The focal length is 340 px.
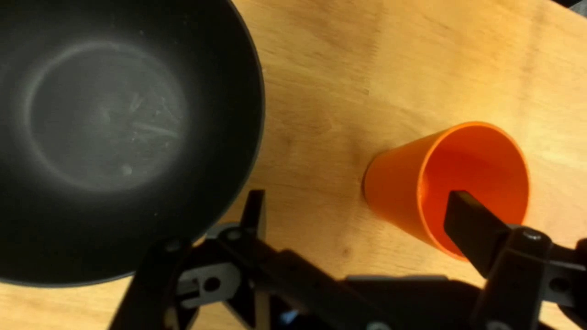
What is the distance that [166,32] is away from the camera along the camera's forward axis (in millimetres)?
216

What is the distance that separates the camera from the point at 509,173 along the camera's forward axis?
210mm

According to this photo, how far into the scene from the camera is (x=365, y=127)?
27.2 cm

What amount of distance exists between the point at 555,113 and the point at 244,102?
306 millimetres

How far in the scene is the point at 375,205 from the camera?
252mm

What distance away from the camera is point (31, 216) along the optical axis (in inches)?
7.61

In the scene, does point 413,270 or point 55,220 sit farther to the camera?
point 413,270

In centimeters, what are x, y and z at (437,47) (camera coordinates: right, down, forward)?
(12.2, -10.2, 28.9)

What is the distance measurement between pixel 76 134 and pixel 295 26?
0.170 metres

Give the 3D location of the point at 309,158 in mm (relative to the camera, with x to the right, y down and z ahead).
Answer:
(11, -6, 260)

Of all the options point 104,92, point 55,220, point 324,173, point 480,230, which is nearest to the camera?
point 480,230

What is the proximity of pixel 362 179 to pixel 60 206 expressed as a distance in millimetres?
209

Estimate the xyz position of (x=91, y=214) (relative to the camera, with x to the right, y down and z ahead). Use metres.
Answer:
(-0.128, 0.030, 0.211)

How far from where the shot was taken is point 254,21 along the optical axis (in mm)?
249

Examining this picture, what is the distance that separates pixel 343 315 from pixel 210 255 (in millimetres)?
55

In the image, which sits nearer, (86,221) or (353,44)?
(86,221)

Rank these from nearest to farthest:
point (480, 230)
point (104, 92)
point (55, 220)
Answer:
1. point (480, 230)
2. point (55, 220)
3. point (104, 92)

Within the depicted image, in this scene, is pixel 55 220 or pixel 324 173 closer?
pixel 55 220

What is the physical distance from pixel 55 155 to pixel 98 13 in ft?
0.305

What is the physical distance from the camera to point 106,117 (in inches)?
8.66

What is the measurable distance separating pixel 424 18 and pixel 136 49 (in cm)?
22.9

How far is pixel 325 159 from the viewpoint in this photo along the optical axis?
0.263 metres

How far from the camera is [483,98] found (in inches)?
11.84
